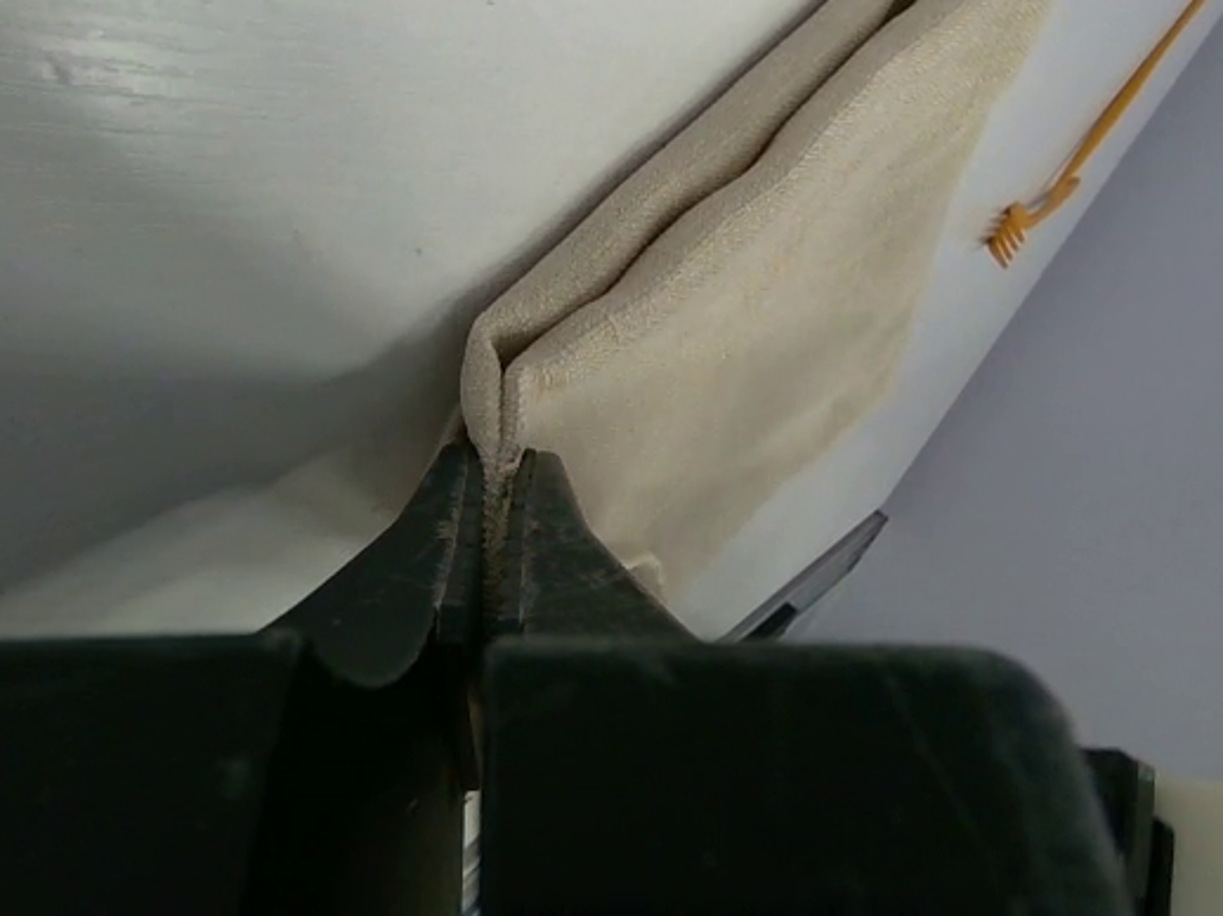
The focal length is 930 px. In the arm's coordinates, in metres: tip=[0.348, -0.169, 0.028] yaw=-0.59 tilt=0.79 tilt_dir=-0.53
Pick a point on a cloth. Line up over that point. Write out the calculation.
Cloth: pixel (704, 336)
Spot straight below the gripper: (444, 413)
Gap right in the picture: about 0.073 m
Gap up in the picture: about -0.035 m (as if seen from straight overhead; perspective puts the point's pixel above the landing spot)
Picture right, in the arm's axes = (cos(yaw), sin(yaw)) = (cos(-0.59), sin(-0.59)) = (0.831, -0.556)
Picture up, in the arm's axes = (-sin(yaw), cos(yaw)) = (0.556, 0.831)
Move = gap right * picture right + gap up * picture up = 0.073 * (0.831, -0.556) + (-0.035) * (0.556, 0.831) = (0.041, -0.070) m
New position = tip + move = (0.348, -0.169) + (0.041, -0.070) = (0.389, -0.239) m
Length of the move = sqrt(0.041^2 + (-0.070)^2) = 0.081 m
Lined up to begin with (within 0.02 m)? 0.081 >= 0.02, so no
